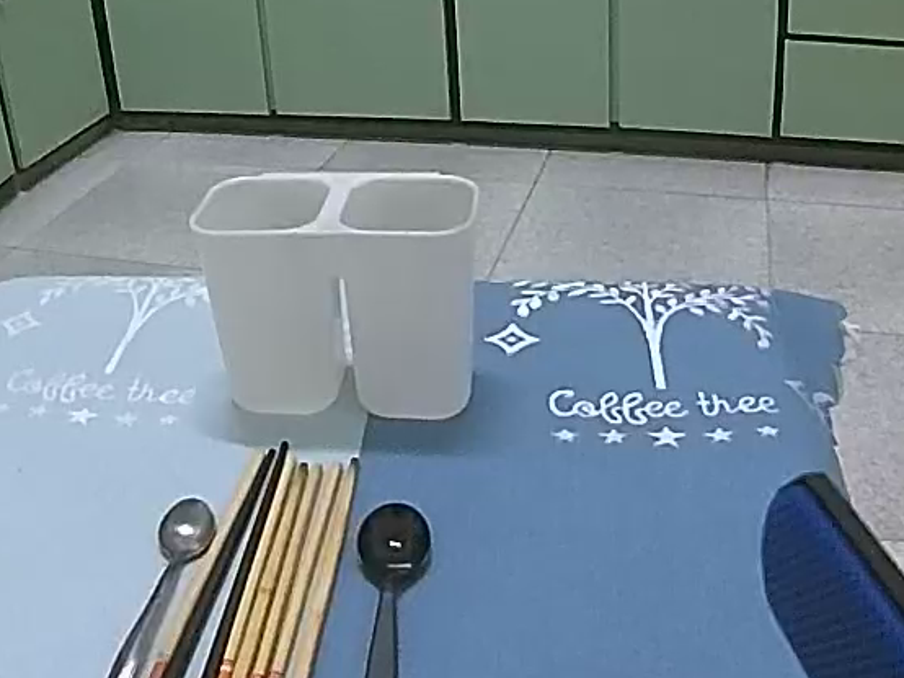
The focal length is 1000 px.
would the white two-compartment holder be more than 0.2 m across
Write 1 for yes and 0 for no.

0

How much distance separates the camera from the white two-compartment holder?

0.525 m from the camera.

